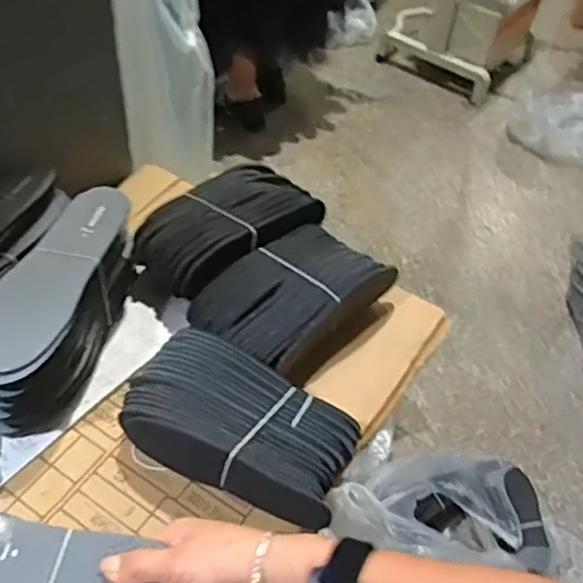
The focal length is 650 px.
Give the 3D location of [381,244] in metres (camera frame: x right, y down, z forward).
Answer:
(0.234, -0.120, 1.708)

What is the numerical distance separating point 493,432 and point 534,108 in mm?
1226

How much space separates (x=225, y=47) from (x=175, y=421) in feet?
5.084

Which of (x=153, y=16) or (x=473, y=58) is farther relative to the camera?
(x=473, y=58)

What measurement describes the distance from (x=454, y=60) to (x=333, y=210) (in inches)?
33.46

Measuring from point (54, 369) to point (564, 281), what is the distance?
140.7 cm

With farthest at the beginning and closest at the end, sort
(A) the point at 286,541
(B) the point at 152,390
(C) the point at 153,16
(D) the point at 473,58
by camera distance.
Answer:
(D) the point at 473,58, (C) the point at 153,16, (B) the point at 152,390, (A) the point at 286,541

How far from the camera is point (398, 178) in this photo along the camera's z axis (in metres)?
1.884

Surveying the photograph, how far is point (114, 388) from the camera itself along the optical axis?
61.6 centimetres

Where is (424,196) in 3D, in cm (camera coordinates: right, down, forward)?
(37.3, -26.5, 185.7)

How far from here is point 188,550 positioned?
38.0 cm

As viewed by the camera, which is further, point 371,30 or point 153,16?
point 371,30

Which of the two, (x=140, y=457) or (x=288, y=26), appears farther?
(x=288, y=26)

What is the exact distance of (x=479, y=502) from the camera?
1122 mm

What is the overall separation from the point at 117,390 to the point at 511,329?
1.177 m

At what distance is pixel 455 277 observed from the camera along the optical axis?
162.2 centimetres

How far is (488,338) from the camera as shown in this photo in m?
1.539

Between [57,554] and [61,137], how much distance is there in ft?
1.492

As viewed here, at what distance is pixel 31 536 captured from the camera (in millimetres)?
416

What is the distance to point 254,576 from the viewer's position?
0.365 meters

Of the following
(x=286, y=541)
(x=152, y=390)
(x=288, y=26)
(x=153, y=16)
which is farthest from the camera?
(x=288, y=26)

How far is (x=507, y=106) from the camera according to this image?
7.255ft

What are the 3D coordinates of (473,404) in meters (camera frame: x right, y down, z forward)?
(0.379, 0.238, 1.366)
